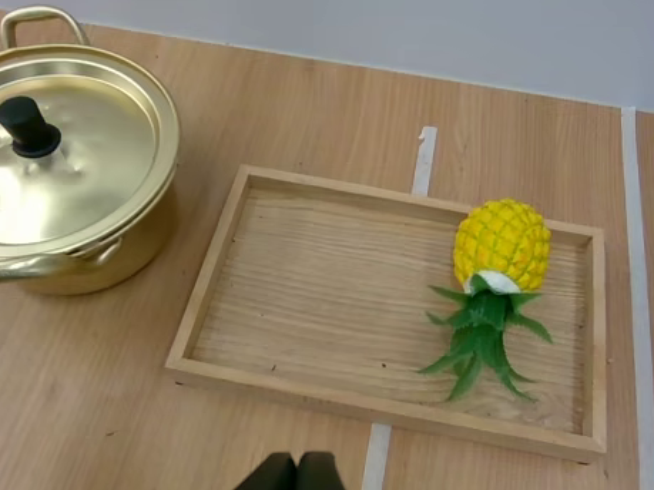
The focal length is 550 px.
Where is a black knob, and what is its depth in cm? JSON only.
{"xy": [37, 137], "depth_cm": 31.5}
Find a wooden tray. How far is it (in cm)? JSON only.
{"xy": [312, 296], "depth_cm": 36.6}
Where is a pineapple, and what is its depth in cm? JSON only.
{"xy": [503, 237], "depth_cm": 32.4}
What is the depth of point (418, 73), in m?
0.473
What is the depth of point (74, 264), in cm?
29.7
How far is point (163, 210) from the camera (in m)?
0.360
